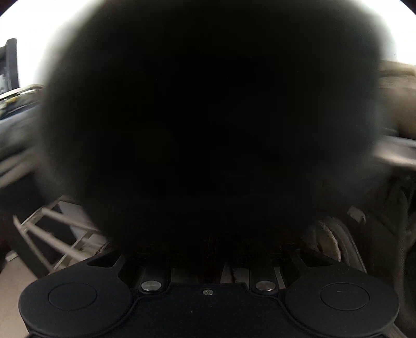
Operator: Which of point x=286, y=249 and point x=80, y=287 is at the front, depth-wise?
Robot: point x=80, y=287
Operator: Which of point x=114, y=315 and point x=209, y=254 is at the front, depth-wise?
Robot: point x=114, y=315
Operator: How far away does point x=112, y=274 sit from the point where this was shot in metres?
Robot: 0.059 meters
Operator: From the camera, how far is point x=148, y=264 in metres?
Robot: 0.069 meters
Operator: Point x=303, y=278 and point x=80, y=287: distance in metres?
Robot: 0.077 meters
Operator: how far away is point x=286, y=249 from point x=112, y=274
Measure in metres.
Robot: 0.072 meters
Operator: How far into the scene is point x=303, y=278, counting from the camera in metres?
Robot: 0.058 meters
